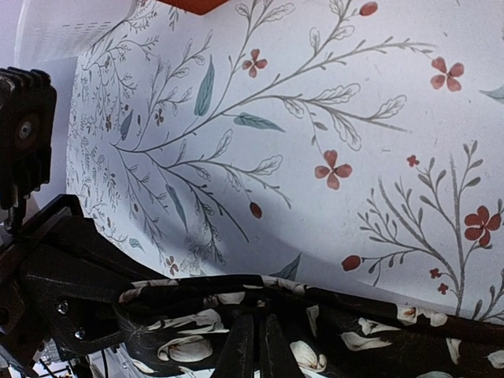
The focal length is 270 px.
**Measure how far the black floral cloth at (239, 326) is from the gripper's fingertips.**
1.5 cm

